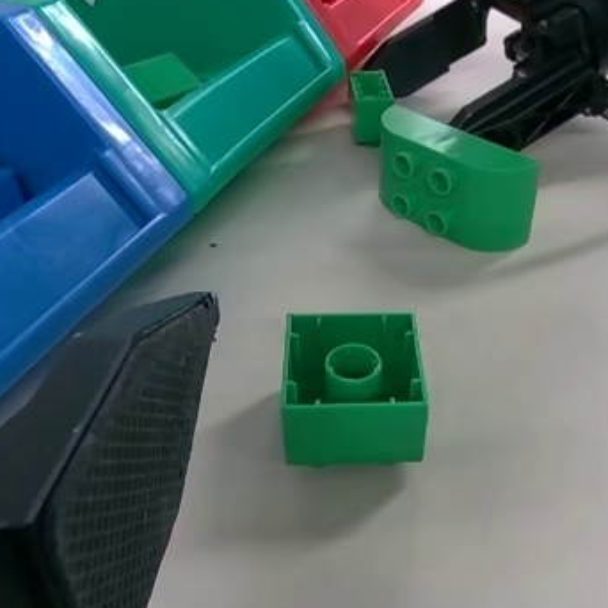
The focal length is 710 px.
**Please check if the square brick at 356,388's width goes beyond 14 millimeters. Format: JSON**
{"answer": true}

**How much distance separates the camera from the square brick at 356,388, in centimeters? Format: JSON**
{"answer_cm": 15.4}

